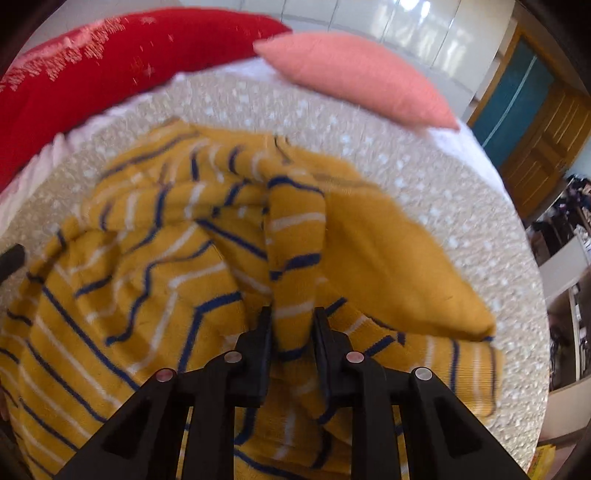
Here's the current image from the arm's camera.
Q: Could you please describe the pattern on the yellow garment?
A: It has dark navy and whitish stripes on a mustard yellow background.
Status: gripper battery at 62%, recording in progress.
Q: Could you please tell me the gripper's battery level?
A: The gripper's battery is at 62%.
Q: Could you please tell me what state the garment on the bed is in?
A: Crumpled and unfolded
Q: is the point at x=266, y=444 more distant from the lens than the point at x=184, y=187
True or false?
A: false
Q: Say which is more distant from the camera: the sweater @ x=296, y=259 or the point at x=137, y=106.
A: the point at x=137, y=106
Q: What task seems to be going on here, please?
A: The gripper seems to be handling a crumpled garment on a bed, perhaps to fold it.
